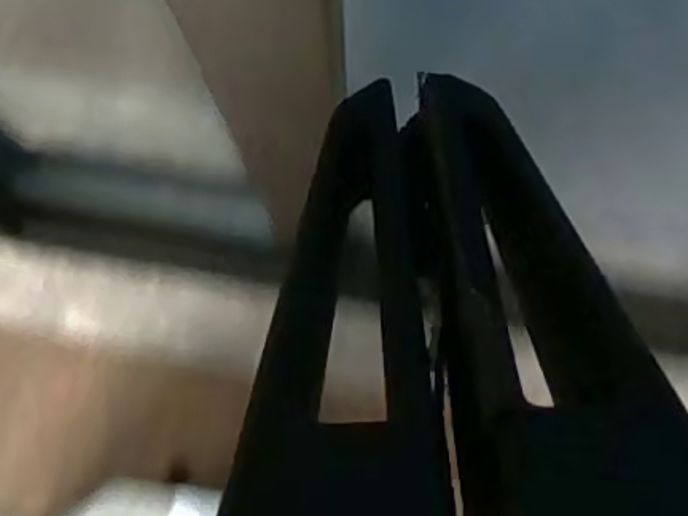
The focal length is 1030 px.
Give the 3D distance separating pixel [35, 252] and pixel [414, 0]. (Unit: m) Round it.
0.57 m

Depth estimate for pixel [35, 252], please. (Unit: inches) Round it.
49 in

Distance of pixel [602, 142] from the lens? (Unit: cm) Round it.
124 cm

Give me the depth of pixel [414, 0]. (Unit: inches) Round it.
50 in

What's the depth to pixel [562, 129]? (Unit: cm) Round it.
125 cm

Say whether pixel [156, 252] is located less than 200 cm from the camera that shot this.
yes

